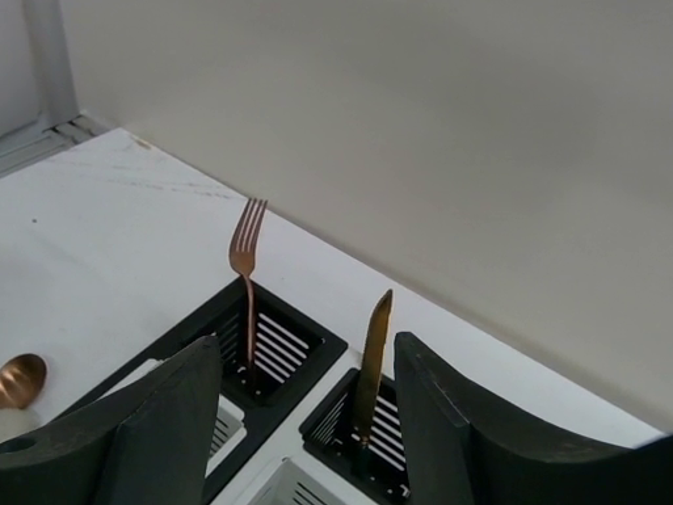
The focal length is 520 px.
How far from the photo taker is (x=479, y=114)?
48.9cm

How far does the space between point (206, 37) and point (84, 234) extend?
0.269 meters

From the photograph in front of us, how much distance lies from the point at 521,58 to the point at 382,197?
0.680 feet

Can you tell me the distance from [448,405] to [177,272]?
0.532 meters

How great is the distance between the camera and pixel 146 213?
0.646 metres

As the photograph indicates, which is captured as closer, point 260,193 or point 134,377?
point 134,377

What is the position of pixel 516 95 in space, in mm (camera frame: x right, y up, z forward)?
(157, 138, 463)

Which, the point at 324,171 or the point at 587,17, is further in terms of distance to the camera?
the point at 324,171

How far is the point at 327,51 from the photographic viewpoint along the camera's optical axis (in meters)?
0.536

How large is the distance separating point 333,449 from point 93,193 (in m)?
0.461

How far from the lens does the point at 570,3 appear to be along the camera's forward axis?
0.409 metres

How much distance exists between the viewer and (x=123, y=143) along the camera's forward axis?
745 mm

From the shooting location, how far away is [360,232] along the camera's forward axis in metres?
0.638

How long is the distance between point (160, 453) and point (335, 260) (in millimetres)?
558

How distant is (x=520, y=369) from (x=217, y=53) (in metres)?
0.500

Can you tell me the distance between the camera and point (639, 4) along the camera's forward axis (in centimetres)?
38.8

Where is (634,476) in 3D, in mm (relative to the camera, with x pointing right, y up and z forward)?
(22, -17, 38)

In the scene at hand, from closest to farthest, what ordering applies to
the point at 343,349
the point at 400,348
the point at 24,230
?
the point at 400,348 < the point at 343,349 < the point at 24,230

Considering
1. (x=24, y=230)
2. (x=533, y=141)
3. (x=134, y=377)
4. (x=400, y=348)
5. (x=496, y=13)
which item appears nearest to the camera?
(x=400, y=348)

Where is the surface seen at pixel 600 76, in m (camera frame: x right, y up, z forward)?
(0.211, 0.140, 0.423)

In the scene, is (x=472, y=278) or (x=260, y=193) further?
(x=260, y=193)

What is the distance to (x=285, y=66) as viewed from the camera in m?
0.570

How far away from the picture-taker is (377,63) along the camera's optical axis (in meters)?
0.515
